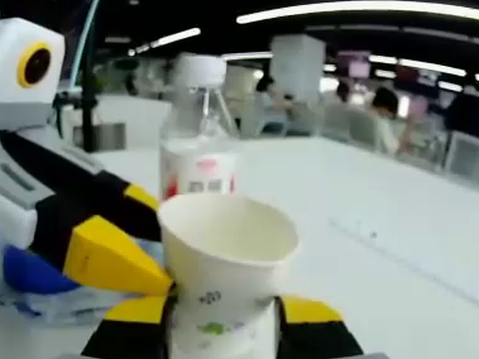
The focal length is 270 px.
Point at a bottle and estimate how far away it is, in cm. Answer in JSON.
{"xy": [199, 130], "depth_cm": 17.7}
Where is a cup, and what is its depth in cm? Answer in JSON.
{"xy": [229, 244], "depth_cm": 15.5}
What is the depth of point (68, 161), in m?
0.146
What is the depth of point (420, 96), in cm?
232.5
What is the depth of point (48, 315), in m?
0.142
